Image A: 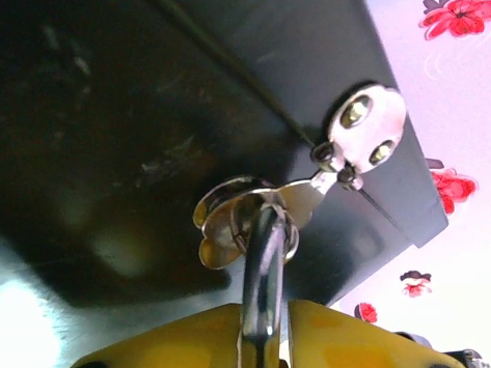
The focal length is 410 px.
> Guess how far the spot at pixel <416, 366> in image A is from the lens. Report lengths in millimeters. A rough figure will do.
Approximately 62 mm
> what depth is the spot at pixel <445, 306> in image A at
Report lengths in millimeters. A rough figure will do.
Approximately 565 mm
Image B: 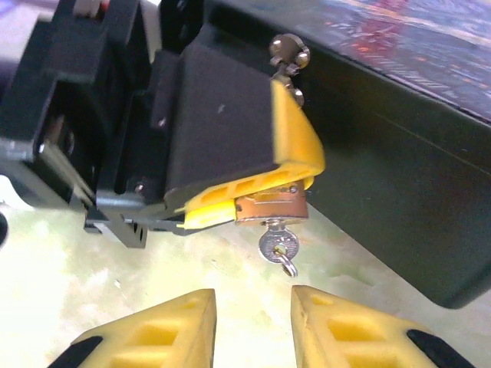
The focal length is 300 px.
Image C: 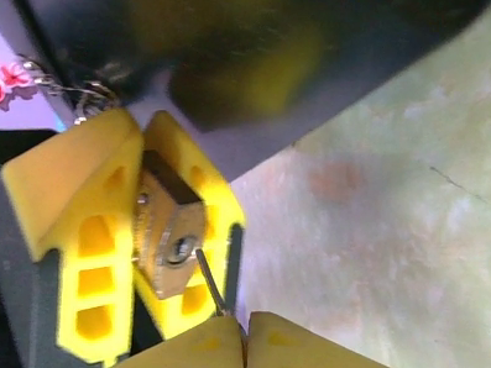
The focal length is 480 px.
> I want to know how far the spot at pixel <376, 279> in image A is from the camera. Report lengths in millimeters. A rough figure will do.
Approximately 613 mm
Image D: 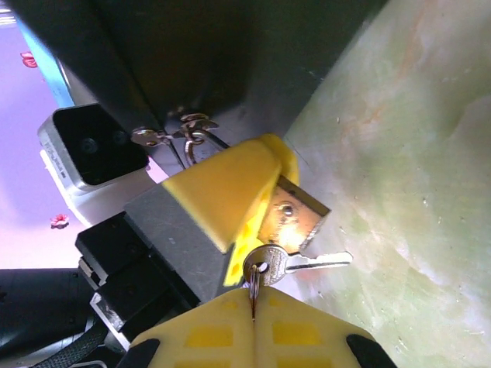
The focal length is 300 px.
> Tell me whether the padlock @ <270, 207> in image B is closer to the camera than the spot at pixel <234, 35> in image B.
Yes
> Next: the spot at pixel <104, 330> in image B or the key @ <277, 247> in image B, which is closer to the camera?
The spot at pixel <104, 330> in image B
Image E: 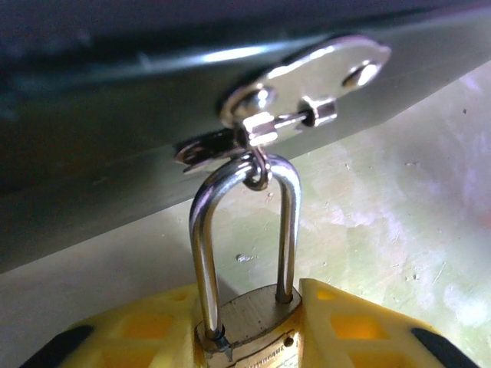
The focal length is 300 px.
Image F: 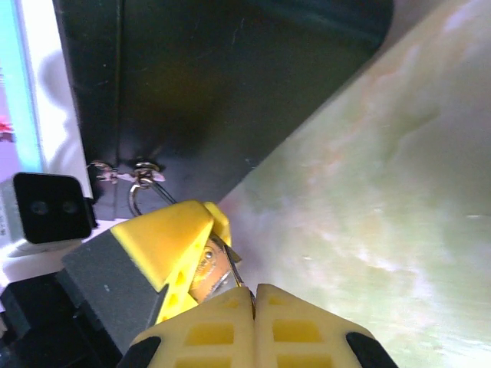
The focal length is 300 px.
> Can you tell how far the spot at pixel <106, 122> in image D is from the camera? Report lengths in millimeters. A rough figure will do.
Approximately 164 mm
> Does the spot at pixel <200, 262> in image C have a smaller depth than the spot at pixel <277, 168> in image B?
No
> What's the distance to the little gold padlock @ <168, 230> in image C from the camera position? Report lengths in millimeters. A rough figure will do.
Approximately 112 mm
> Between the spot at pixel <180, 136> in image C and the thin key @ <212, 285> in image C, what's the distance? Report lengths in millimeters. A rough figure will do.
Approximately 42 mm
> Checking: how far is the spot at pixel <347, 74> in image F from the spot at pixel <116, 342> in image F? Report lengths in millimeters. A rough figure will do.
Approximately 146 mm
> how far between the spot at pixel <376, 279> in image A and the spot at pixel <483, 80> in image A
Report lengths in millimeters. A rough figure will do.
Approximately 336 mm
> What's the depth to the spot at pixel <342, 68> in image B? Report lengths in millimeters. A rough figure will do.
Approximately 122 mm
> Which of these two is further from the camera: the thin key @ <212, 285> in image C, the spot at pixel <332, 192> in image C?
The spot at pixel <332, 192> in image C
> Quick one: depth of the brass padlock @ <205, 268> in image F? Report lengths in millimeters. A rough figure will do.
Approximately 135 mm
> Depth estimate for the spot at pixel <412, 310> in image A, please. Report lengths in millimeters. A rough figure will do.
Approximately 584 mm
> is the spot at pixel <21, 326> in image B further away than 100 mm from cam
Yes
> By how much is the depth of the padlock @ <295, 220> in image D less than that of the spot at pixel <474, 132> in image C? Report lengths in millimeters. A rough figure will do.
81 mm
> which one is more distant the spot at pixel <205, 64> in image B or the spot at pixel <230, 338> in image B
The spot at pixel <230, 338> in image B
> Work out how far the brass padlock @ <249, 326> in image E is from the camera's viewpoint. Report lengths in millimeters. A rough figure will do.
Approximately 75 mm
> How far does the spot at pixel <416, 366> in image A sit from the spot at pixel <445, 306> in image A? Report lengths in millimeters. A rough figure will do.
Approximately 581 mm
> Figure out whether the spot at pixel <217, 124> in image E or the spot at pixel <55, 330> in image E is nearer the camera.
The spot at pixel <217, 124> in image E
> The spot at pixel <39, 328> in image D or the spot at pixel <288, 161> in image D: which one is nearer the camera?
The spot at pixel <288, 161> in image D
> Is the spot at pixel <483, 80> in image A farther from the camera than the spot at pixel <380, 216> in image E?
Yes
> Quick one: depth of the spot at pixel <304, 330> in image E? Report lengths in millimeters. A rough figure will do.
Approximately 69 mm
